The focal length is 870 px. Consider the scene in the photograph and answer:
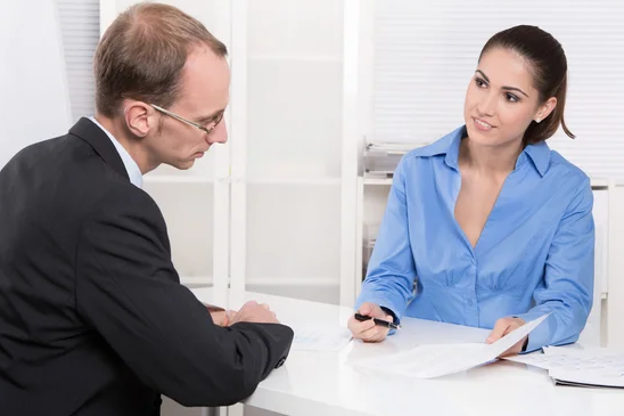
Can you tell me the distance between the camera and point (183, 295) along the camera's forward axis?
53.2 inches

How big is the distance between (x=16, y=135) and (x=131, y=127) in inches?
51.4

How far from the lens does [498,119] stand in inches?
87.3

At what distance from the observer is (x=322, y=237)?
351 centimetres

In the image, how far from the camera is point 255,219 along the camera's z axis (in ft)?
11.5

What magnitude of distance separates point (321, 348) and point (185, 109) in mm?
546

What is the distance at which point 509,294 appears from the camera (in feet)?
7.18

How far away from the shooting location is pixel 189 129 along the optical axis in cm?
155

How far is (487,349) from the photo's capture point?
163 centimetres

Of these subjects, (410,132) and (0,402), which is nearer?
(0,402)

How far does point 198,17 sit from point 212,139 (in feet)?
6.51

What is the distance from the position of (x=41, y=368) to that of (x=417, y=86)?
2585 mm

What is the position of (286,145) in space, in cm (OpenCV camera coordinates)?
(-10, -25, 349)

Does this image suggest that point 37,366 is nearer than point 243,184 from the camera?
Yes

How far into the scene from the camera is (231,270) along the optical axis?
11.3 ft

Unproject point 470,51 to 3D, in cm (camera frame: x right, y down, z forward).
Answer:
(67, -66, 365)

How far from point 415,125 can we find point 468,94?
56.2 inches

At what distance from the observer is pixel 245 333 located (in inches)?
58.3

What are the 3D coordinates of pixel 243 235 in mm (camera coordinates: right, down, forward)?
(-273, 108, 3428)

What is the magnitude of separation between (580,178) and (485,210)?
10.0 inches

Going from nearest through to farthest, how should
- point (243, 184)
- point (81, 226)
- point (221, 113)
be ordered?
1. point (81, 226)
2. point (221, 113)
3. point (243, 184)

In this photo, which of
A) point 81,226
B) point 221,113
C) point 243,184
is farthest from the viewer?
point 243,184

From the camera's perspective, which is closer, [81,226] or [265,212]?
[81,226]
